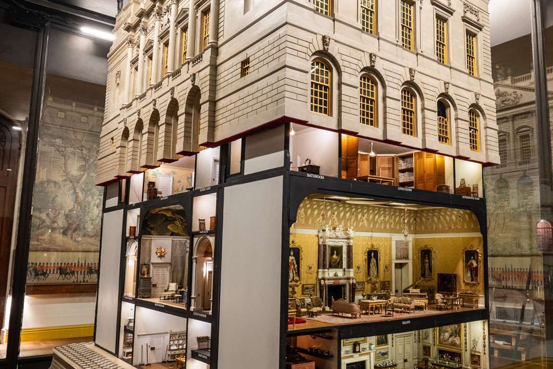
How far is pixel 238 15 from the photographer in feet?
32.4

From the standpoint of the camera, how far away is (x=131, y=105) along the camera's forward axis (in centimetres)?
1511

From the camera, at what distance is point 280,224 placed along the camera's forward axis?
26.5 feet

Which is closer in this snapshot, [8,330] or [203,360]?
[203,360]

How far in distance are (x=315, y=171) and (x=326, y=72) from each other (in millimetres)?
1931

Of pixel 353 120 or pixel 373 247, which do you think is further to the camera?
pixel 373 247

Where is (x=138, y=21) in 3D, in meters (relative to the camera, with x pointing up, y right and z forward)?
(5.12, -4.29, 15.40)

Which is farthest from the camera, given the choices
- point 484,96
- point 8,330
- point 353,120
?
point 8,330

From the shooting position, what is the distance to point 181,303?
39.7ft

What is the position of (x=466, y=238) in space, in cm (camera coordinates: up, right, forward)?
(-139, 491, 1166)

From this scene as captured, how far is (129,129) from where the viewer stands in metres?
15.0

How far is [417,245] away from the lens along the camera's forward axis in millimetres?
13245

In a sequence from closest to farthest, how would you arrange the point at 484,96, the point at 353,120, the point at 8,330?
the point at 353,120 → the point at 484,96 → the point at 8,330

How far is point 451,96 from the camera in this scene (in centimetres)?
1075

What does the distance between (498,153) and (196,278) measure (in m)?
7.97

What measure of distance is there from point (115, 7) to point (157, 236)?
810 cm

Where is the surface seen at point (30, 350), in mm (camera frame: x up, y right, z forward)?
(-5346, -7829, 16122)

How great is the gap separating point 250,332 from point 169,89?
681 centimetres

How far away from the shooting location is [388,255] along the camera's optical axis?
12950 millimetres

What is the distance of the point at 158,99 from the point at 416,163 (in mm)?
7119

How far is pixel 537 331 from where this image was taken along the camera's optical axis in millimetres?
3957

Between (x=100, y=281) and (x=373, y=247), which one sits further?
(x=100, y=281)

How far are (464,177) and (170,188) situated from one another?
827 cm
